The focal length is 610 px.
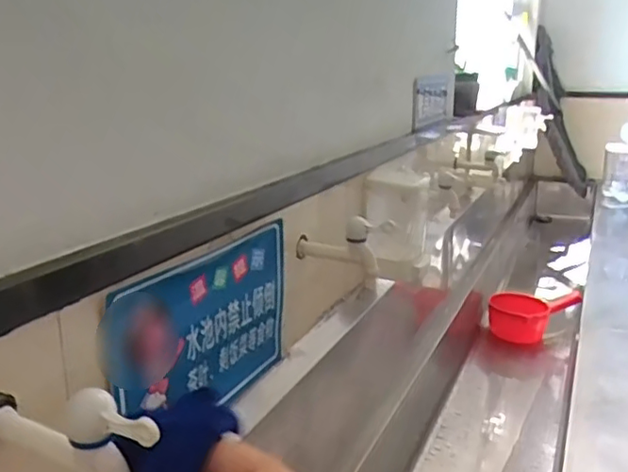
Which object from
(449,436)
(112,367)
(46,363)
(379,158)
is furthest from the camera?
(449,436)

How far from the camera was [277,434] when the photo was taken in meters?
0.82

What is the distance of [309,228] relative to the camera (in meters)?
1.10

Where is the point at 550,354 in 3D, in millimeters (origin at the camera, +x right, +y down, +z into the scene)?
(722, 362, 1853)

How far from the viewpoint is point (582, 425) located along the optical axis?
109.8 cm

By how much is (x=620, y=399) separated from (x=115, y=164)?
1002mm

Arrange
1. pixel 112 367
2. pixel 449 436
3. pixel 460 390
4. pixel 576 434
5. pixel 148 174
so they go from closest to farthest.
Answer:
pixel 112 367 < pixel 148 174 < pixel 576 434 < pixel 449 436 < pixel 460 390

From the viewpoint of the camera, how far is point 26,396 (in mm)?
461

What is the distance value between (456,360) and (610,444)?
0.84m

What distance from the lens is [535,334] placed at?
6.110 feet

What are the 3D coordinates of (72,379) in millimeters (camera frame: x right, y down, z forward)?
(-199, 118, 500)

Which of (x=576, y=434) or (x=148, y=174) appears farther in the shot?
(x=576, y=434)

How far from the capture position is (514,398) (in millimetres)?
1721

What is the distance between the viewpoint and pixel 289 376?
885mm

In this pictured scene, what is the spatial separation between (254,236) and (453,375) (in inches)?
50.91

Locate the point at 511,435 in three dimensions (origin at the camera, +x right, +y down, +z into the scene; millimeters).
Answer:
(502, 507, 1542)

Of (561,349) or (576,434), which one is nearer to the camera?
(576,434)

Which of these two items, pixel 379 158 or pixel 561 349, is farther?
pixel 561 349

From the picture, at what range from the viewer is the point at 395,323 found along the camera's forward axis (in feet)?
5.58

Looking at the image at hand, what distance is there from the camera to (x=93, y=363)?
0.53m

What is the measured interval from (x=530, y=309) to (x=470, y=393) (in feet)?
1.36

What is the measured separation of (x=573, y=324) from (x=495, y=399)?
17.97 inches

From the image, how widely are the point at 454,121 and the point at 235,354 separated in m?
1.34
